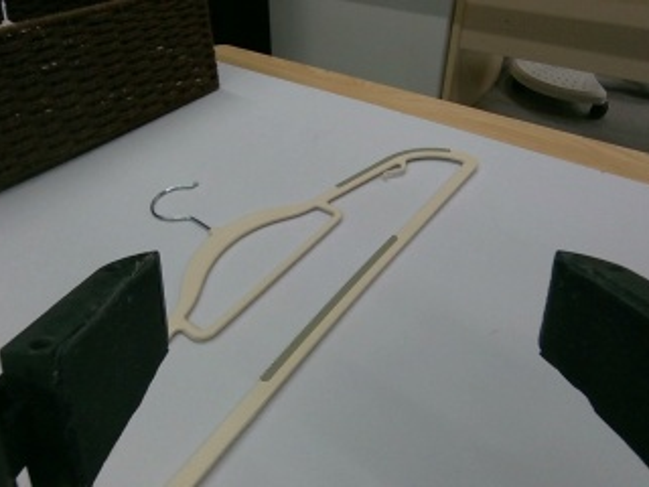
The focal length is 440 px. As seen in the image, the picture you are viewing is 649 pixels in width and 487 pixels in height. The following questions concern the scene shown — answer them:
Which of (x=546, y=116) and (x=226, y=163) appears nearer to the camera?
(x=226, y=163)

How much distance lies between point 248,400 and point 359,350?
70 mm

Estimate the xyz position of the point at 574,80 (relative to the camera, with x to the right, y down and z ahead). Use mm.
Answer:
(944, -617, 1674)

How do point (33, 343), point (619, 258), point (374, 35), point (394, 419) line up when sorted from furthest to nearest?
point (374, 35) > point (619, 258) > point (394, 419) > point (33, 343)

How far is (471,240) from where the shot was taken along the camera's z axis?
12.99 inches

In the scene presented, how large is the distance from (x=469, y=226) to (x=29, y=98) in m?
0.390

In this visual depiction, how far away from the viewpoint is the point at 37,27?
1.190 ft

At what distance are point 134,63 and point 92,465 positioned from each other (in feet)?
1.511

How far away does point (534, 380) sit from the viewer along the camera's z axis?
9.66 inches

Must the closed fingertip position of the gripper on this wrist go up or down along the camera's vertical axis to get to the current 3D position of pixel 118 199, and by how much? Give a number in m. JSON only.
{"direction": "up", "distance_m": 0.045}

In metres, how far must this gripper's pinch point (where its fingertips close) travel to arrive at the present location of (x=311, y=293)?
0.187

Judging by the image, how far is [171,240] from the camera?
0.340 meters

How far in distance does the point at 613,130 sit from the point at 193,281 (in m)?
1.781

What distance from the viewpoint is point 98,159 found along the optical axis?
1.415 feet

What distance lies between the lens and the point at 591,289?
83 mm

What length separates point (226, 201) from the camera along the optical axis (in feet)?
1.228

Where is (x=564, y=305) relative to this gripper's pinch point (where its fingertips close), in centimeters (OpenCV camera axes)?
(4.3, 0.6, -2.2)

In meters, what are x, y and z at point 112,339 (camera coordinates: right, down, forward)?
(-0.036, 0.016, 0.073)

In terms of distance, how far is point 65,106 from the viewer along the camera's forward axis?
404 millimetres

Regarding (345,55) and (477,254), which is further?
(345,55)

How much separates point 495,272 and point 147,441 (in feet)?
0.784

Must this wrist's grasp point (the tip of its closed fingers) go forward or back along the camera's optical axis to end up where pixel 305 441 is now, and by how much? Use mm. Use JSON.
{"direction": "forward", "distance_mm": 110}

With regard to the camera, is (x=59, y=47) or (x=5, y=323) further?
(x=59, y=47)

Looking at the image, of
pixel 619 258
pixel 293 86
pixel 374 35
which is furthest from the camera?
pixel 374 35

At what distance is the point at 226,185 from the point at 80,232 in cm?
12.5

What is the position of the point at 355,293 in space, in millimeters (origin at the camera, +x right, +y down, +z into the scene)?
(21, 33, 292)

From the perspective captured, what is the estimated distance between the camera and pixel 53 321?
67 millimetres
